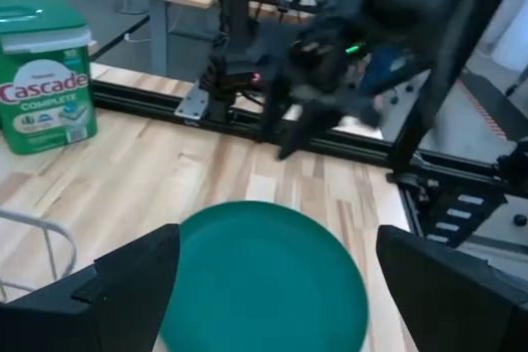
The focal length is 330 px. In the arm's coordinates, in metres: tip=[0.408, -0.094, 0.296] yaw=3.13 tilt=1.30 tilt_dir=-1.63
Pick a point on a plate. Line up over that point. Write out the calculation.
Plate: at (270, 271)
Going straight down, the gripper lands: below the image
Gap right in the image ≈ 0.060 m
Gap up in the image ≈ 0.198 m
Image right, in the arm's axes = (cos(yaw), sin(yaw)) = (cos(3.13), sin(3.13)) = (-1.000, 0.012)
Image up, in the arm's axes = (-sin(yaw), cos(yaw)) = (-0.012, -1.000)
Move = gap right * image right + gap up * image up = 0.060 * (-1.000, 0.012) + 0.198 * (-0.012, -1.000) = (-0.062, -0.197) m
Target = tip + move = (0.408, -0.094) + (-0.062, -0.197) = (0.346, -0.291) m
Length of the move = sqrt((-0.062)^2 + (-0.197)^2) = 0.207 m
Lined up before the move (within 0.02 m)? 0.207 >= 0.02, so no
